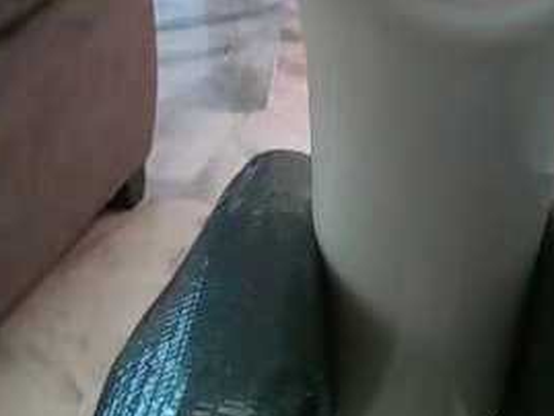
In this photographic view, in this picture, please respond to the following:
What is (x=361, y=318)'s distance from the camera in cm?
7.5

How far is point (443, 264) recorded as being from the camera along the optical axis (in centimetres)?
6.9

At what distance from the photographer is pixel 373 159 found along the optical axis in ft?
0.212

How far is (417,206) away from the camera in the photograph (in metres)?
0.065

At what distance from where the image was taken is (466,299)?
7.2 cm

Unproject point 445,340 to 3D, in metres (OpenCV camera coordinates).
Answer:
(0.015, 0.012, 0.075)

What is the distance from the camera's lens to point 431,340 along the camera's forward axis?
0.246ft

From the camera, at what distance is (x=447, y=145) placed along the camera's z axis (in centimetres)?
6.2

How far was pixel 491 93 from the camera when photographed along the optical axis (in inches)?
2.36

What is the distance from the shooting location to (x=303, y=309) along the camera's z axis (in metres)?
0.068
